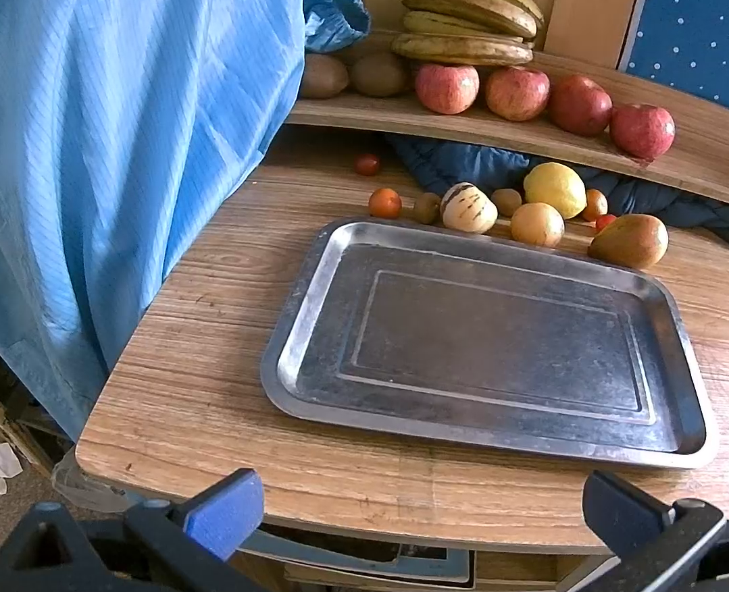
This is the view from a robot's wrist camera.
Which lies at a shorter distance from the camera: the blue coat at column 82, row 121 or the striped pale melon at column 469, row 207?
The blue coat.
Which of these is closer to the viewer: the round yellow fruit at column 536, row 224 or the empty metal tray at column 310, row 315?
The empty metal tray.
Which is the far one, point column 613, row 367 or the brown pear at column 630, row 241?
The brown pear at column 630, row 241.
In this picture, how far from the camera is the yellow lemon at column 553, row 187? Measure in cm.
44 cm.
